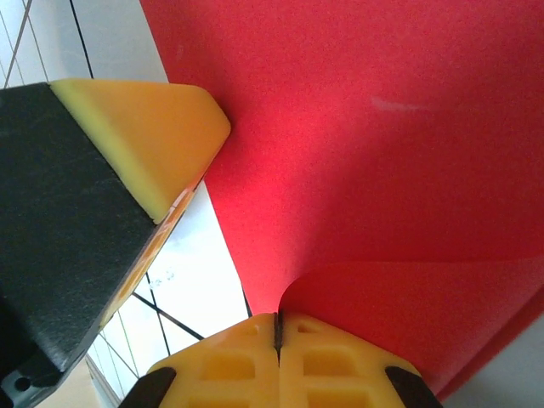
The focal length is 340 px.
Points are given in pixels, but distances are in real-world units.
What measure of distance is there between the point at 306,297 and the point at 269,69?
59 mm

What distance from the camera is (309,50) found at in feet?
0.232

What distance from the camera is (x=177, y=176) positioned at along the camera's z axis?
74 millimetres

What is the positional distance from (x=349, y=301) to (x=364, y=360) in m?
0.017

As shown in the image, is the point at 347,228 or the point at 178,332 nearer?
the point at 347,228

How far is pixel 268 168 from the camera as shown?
0.091 metres

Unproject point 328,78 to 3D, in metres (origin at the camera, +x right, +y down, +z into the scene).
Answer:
(0.012, -0.027, 0.069)

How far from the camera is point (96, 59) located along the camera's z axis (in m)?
0.162

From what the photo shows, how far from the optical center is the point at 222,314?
0.449ft

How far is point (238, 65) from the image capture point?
0.088m

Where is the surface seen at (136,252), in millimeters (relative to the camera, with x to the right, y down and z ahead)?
(-28, 9, 70)

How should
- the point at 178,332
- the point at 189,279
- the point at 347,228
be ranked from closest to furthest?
the point at 347,228
the point at 189,279
the point at 178,332

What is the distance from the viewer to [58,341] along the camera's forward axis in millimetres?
66

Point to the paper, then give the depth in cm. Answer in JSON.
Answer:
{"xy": [357, 127], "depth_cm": 6.8}

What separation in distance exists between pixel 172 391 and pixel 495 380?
5.9 cm

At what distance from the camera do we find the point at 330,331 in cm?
7.7

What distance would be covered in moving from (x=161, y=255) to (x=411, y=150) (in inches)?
5.51
